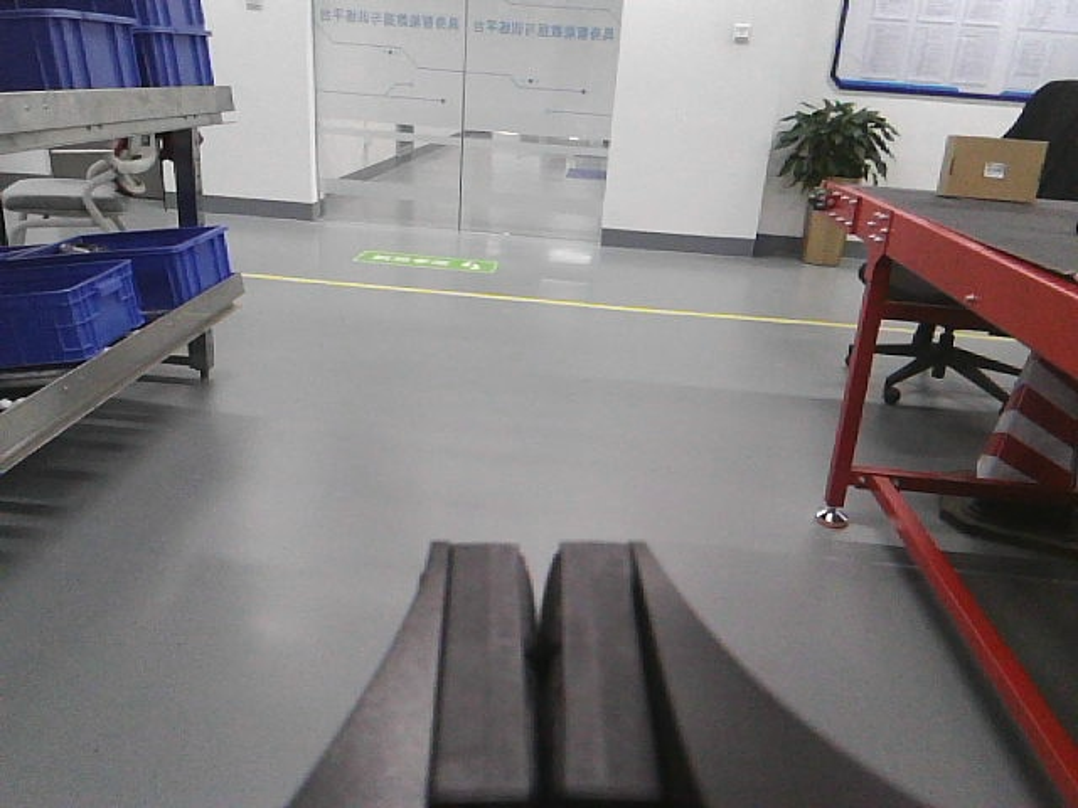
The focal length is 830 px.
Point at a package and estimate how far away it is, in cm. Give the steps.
Position in the image: (982, 167)
Edge pixels: (942, 164), (1039, 172)
Span in the image = √((1039 − 942)² + (172 − 164)²) = 97 px
Real span ≈ 25.5 cm
Depth = focal length × real span / span in the image = 830 × 25.5 / 97 = 218.2 cm
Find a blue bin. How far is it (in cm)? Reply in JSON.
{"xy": [64, 312], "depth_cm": 178.9}
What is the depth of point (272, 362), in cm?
285.4
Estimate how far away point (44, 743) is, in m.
1.279
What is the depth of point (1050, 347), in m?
1.192
